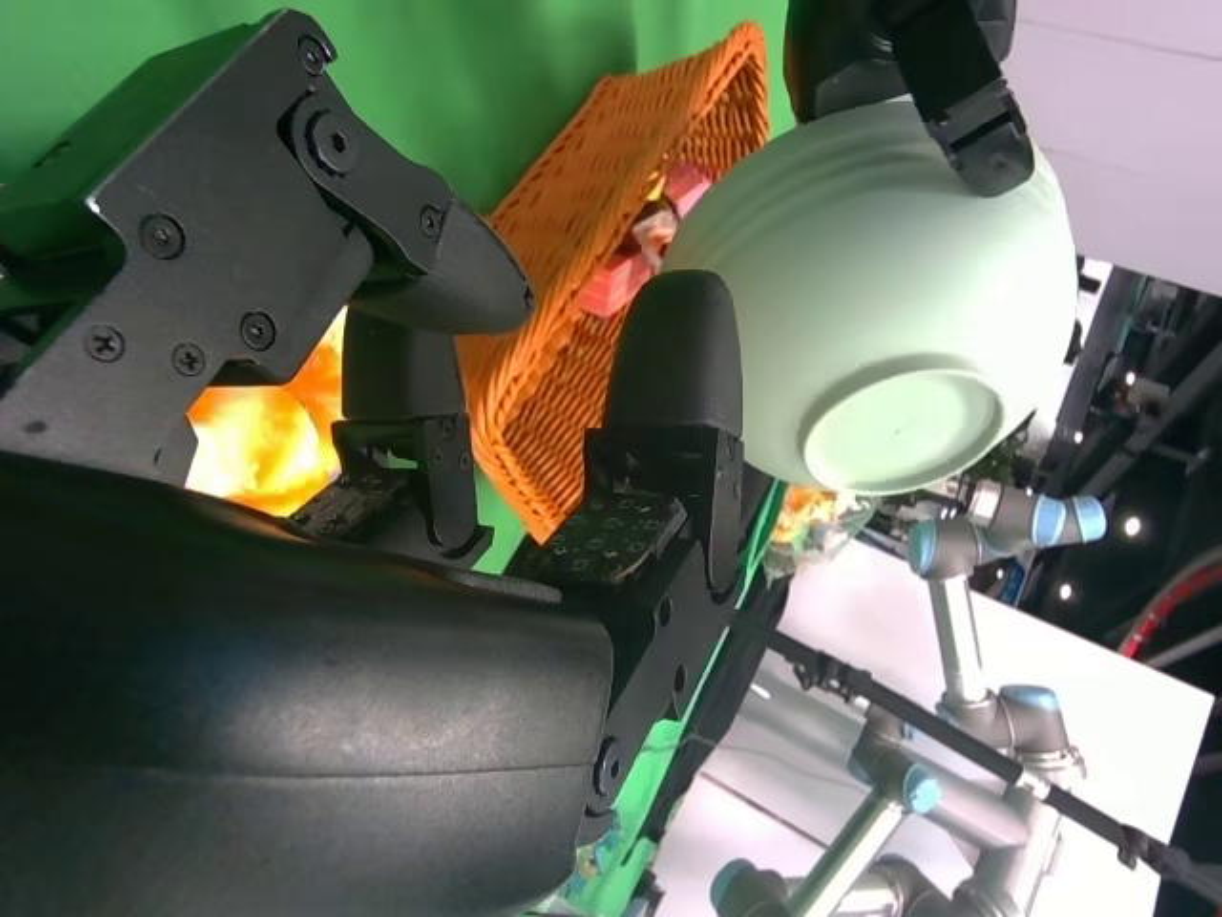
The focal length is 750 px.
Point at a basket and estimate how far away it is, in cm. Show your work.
Pixel: (697, 109)
Edge pixels: (480, 463), (691, 57)
Size in pixels = sqrt((691 - 480)**2 + (463 - 57)**2) = 458 px
True size ~ 24.1 cm
Distance from the camera = focal length * true size / size in pixels = 750 * 24.1 / 458 = 39.5 cm
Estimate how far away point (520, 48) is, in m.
0.362
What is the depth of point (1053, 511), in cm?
115.0
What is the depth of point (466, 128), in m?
0.351
